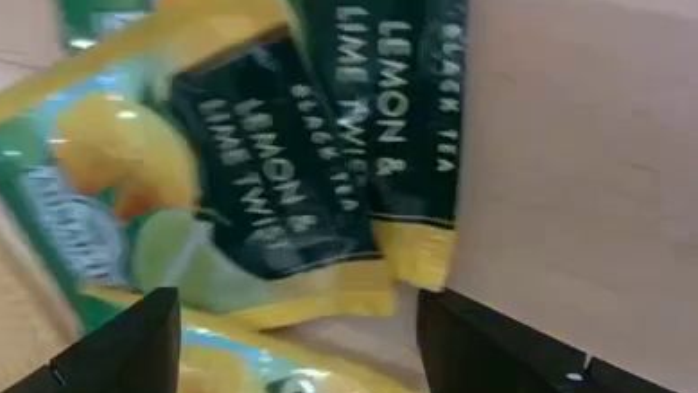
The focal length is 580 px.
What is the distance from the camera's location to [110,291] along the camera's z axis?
0.120 meters

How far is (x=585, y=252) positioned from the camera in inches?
4.32

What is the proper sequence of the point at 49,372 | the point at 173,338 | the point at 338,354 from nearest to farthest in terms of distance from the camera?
the point at 49,372
the point at 173,338
the point at 338,354

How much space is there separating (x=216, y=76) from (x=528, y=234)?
63 mm

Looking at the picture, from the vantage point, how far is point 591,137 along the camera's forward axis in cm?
10.5

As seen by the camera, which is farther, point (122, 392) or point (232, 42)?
point (232, 42)

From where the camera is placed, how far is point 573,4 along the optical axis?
101 mm

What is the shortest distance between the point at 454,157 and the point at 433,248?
17mm

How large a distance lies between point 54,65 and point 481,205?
0.092m

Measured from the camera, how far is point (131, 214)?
11.3 cm

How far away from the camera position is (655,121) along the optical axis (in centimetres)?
10.3

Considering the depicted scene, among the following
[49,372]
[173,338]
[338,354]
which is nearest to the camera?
[49,372]

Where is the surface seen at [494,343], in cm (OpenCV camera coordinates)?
(2.0, 2.1, 8.4)

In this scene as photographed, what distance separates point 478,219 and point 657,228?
29 mm

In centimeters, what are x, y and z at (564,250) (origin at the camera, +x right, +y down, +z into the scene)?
(3.8, 1.0, 11.0)

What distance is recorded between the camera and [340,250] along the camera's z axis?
0.112 m

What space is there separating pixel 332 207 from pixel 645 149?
0.052 meters

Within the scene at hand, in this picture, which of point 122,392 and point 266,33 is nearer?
point 122,392

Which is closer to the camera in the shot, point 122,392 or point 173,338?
point 122,392

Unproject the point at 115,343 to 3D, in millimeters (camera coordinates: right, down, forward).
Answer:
(-32, 20, 74)

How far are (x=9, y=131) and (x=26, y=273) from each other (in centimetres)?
4.0

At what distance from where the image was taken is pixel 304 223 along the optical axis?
0.362 feet

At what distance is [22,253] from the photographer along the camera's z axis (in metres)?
0.132
